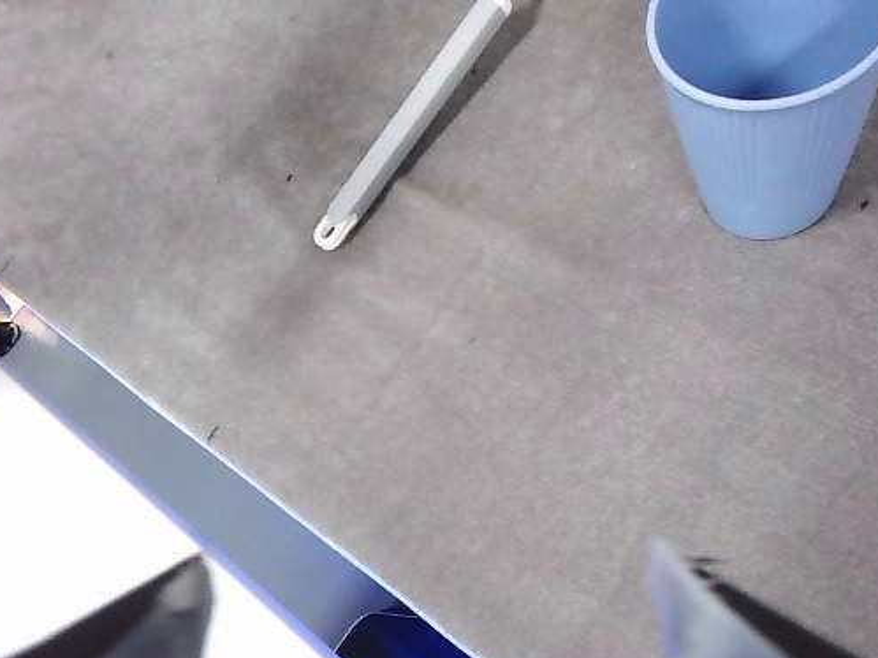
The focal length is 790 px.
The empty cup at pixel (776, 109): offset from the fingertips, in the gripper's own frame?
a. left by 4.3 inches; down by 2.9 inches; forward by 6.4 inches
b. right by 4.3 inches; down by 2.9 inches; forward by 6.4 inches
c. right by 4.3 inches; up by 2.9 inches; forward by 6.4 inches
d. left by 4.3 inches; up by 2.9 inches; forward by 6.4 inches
c.
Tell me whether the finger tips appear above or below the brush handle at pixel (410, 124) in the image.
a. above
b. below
b.
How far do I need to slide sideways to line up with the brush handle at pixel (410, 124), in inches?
Left by 0.6 inches.
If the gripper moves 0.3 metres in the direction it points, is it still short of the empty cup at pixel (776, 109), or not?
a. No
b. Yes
a.
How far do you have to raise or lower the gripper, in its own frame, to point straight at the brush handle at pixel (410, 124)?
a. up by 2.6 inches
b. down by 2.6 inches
a.
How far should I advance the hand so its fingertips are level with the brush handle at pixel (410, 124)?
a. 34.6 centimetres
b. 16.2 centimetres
a.
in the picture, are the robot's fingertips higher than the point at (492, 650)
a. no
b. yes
b.
